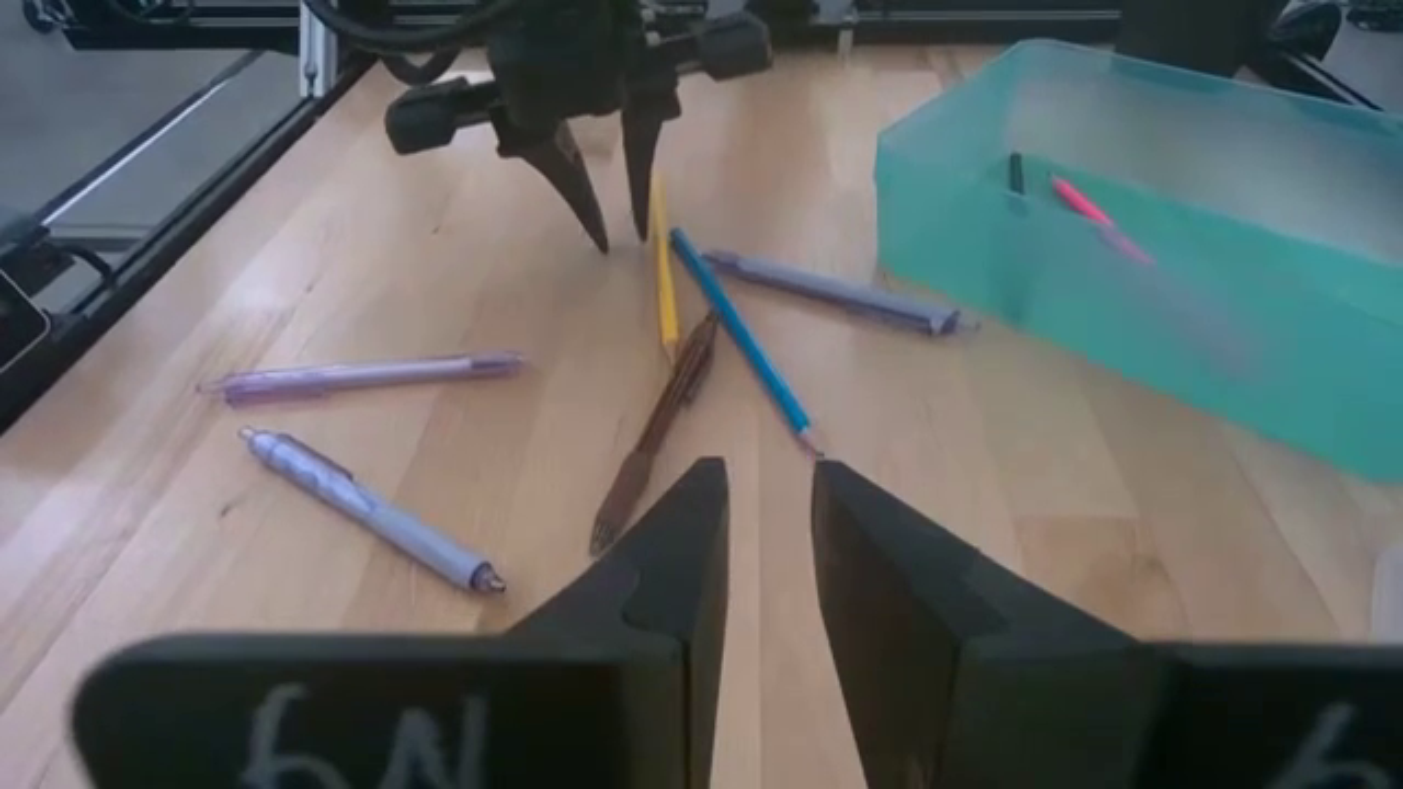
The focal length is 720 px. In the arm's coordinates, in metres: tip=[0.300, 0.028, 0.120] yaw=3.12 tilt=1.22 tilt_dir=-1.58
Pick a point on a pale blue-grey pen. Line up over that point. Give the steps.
Pale blue-grey pen: pixel (299, 463)
Where the gripper would land: below the image
Error right in the image ~ -0.172 m
Error up in the image ~ 0.122 m
Image right, in the arm's axes = (cos(yaw), sin(yaw)) = (cos(3.12), sin(3.12)) = (-1.000, 0.022)
Image up, in the arm's axes = (-sin(yaw), cos(yaw)) = (-0.022, -1.000)
Move = error right * image right + error up * image up = -0.172 * (-1.000, 0.022) + 0.122 * (-0.022, -1.000) = (0.169, -0.126) m
Target = tip + move = (0.300, 0.028) + (0.169, -0.126) = (0.469, -0.098) m
Length of the move = sqrt(0.169**2 + (-0.126)**2) = 0.211 m
Lined up before the move (within 0.02 m)? 0.211 >= 0.02, so no
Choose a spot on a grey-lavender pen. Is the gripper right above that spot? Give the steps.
Grey-lavender pen: pixel (913, 314)
Where the gripper would land: below the image
Error right in the image ~ 0.086 m
Error up in the image ~ 0.210 m
Image right, in the arm's axes = (cos(yaw), sin(yaw)) = (cos(3.12), sin(3.12)) = (-1.000, 0.022)
Image up, in the arm's axes = (-sin(yaw), cos(yaw)) = (-0.022, -1.000)
Move = error right * image right + error up * image up = 0.086 * (-1.000, 0.022) + 0.210 * (-0.022, -1.000) = (-0.091, -0.208) m
Target = tip + move = (0.300, 0.028) + (-0.091, -0.208) = (0.209, -0.180) m
Length of the move = sqrt((-0.091)**2 + (-0.208)**2) = 0.227 m
Lined up (within 0.02 m)? 0.227 >= 0.02, so no
